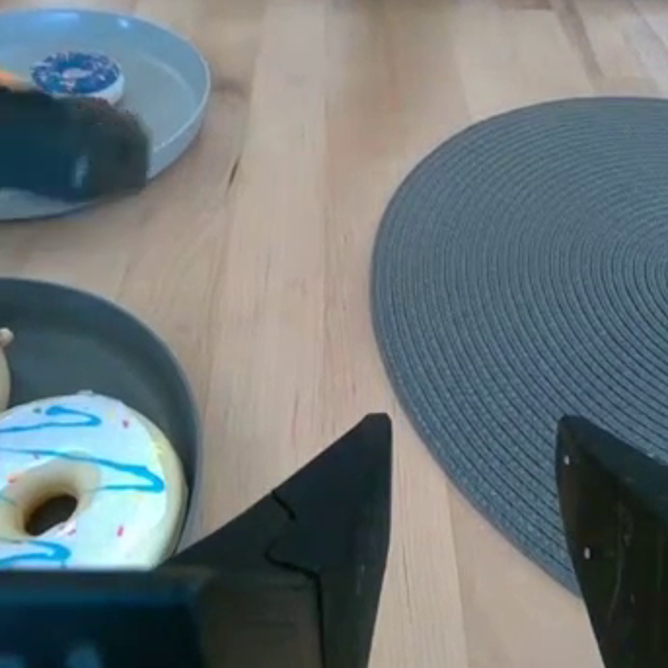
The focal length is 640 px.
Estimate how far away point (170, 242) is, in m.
0.31
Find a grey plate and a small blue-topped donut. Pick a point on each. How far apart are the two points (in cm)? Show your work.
Grey plate: at (82, 347), depth ≈ 25.9 cm
Small blue-topped donut: at (74, 74), depth ≈ 35.7 cm
Difference across the image ≈ 16.5 cm
Depth difference = 35.7 - 25.9 = 9.8 cm
Straight-line distance = √(difference across the image² + depth difference²) = √(16.5² + 9.8²) = 19.2 cm
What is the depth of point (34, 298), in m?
0.26
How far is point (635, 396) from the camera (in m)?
0.27
